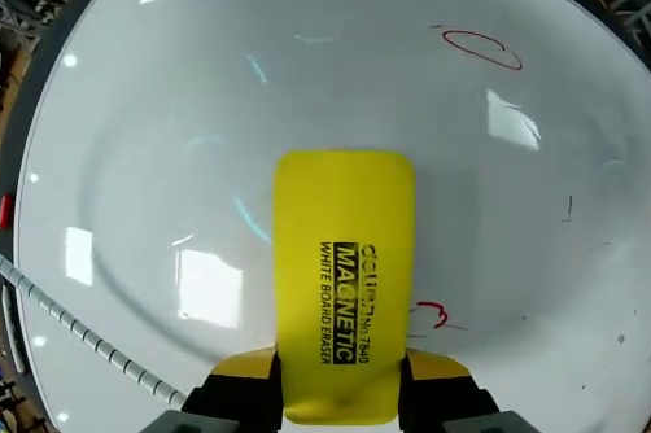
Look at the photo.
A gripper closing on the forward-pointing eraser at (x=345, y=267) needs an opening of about 1.8 inches.
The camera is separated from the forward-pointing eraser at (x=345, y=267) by 3.3 inches.
